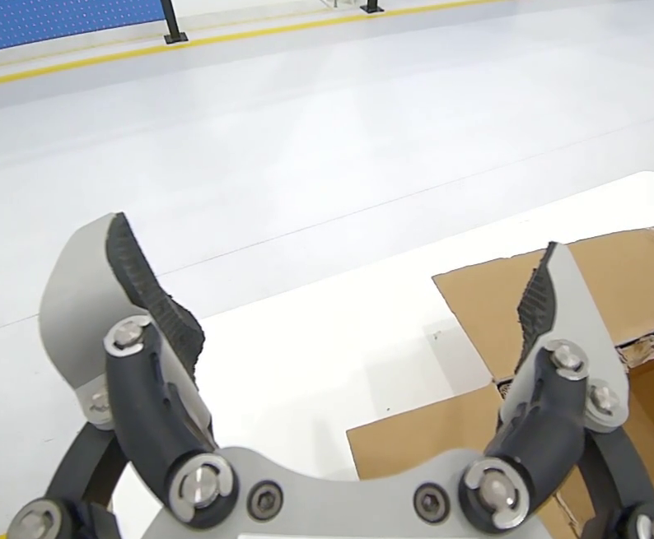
Pixel [403, 198] — depth? Report lengths in metres.
Roughly 1.54 meters from the viewpoint.
How far is pixel [211, 9] from me, looking through this camera? Report lengths in metres.
I'd say 2.29 meters.
Which is further into the scene, pixel [348, 215] or pixel [363, 371]?
My answer is pixel [348, 215].
